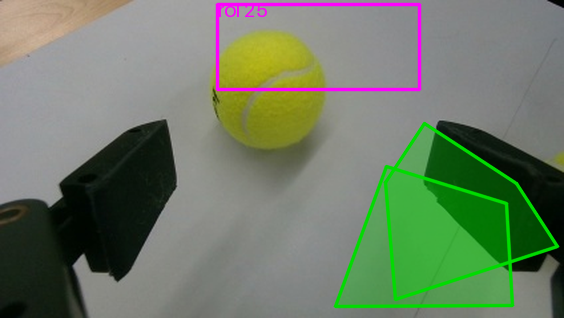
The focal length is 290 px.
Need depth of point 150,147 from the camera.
8.4 centimetres
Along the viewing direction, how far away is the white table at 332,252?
16.1 centimetres
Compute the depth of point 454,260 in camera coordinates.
16.7 centimetres
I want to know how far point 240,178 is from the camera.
17.5 centimetres
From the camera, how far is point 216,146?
18.3 centimetres
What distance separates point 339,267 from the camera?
15.8 centimetres
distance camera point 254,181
17.6 centimetres
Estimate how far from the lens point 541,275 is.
17.0 centimetres
